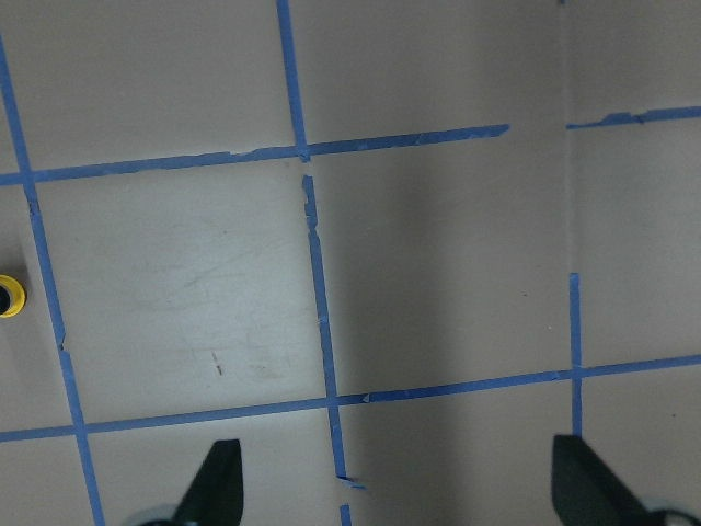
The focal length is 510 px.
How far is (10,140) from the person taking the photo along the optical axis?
1.430 feet

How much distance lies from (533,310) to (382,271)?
0.15 m

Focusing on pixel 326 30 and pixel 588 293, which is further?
pixel 588 293

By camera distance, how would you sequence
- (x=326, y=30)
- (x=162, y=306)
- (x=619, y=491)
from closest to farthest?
1. (x=619, y=491)
2. (x=326, y=30)
3. (x=162, y=306)

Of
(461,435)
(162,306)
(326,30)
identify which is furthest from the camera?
(461,435)

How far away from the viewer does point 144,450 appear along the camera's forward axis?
0.49m

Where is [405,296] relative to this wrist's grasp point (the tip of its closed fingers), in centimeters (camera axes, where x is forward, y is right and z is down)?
(32.0, 3.7, -2.8)

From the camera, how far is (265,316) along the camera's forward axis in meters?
0.48

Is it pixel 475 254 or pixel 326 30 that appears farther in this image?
pixel 475 254

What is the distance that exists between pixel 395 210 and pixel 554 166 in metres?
0.15

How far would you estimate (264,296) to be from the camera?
1.553 feet

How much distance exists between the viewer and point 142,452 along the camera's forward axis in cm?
49.5

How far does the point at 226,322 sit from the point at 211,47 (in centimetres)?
24.3

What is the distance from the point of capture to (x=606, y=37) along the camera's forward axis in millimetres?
447

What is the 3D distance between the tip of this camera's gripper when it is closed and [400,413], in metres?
0.35

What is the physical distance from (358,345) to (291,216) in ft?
0.45

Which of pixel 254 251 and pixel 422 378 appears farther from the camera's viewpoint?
pixel 422 378

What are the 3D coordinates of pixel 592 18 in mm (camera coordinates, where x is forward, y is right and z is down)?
(444, 209, -216)

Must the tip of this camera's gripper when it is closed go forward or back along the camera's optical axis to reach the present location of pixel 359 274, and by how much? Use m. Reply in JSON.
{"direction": "forward", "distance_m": 0.314}

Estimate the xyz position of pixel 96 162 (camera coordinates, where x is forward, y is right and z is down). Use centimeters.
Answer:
(44.3, -22.4, -8.9)

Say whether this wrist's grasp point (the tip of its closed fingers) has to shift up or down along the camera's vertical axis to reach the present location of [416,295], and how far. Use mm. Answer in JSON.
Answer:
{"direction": "up", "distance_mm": 29}

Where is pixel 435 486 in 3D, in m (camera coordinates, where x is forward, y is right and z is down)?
(0.520, 0.084, 0.226)

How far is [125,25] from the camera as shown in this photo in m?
0.42

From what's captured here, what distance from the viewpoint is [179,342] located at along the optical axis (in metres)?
0.48

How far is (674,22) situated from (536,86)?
0.13 m

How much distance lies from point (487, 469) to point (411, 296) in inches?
7.93

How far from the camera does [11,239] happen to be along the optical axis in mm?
451
